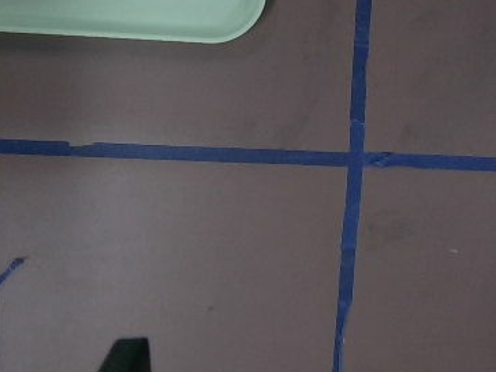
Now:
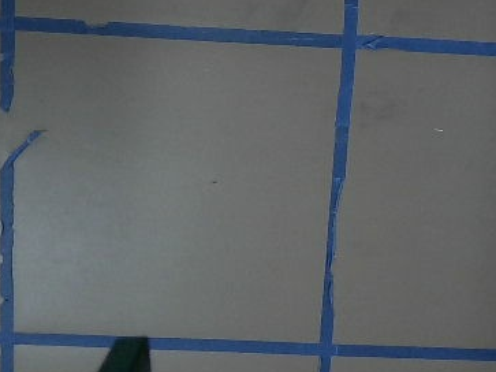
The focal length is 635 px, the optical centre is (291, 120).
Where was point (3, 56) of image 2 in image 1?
out of view
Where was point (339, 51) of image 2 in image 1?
[345, 169]
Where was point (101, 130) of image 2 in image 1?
[89, 257]
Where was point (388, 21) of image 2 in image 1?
[397, 137]
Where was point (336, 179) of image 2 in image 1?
[342, 304]
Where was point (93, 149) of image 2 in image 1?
[80, 277]
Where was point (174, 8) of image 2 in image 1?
[165, 128]
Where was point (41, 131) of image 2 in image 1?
[24, 259]
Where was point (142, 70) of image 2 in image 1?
[132, 193]
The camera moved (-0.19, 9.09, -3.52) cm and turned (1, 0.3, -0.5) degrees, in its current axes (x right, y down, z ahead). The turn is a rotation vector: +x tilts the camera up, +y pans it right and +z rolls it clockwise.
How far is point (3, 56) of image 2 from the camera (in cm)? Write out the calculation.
Same point in image 1: out of view, so can't triangulate
Depth by eye ≈ 45.0 cm
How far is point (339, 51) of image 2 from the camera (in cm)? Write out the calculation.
Same point in image 1: (345, 169)
Lens distortion: small
With the camera's turn undone = (345, 169) rotated by (-1, -0.3, 0.5) degrees = (341, 181)
Shift in y = 181 − 51 = 130 px
Pixels from centre = 181 − 120 = 61 px
Depth = (focal length × move down − pixels from centre × move ahead) ÷ shift = (635 × 9.09 − 61 × (-3.52)) ÷ 130 = (5772.15 − (-214.72)) ÷ 130 = 5986.87 ÷ 130 = 46.1 cm
